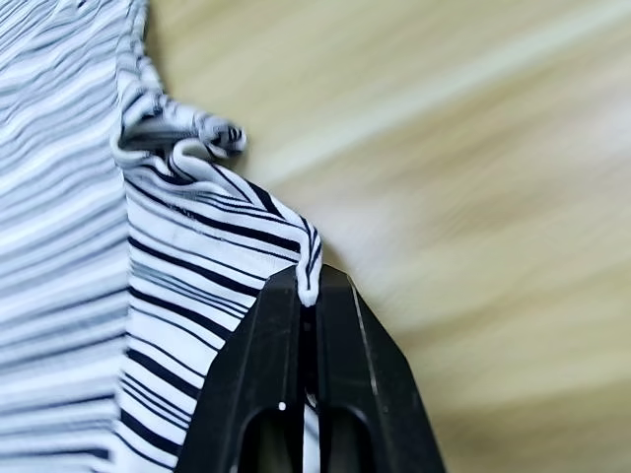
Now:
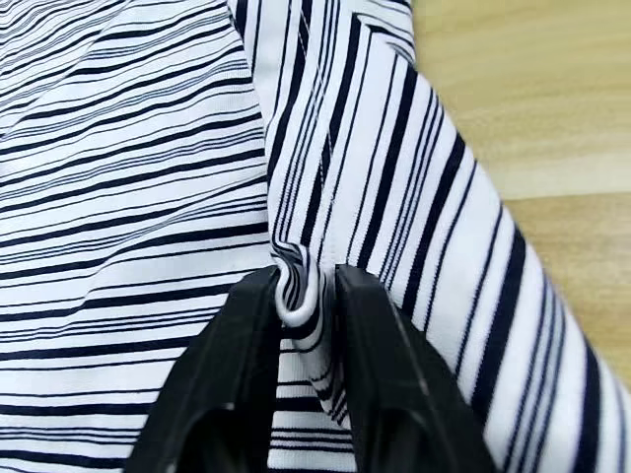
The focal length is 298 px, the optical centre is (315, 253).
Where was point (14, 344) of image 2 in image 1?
out of view
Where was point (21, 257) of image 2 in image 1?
out of view
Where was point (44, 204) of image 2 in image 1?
out of view
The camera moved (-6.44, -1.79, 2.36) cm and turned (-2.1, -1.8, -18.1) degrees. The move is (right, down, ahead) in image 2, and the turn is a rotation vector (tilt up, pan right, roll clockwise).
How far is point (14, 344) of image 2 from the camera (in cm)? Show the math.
Same point in image 1: out of view, so can't triangulate
Depth ≈ 13.9 cm
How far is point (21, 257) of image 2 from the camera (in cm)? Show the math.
Same point in image 1: out of view, so can't triangulate
Depth ≈ 15.3 cm
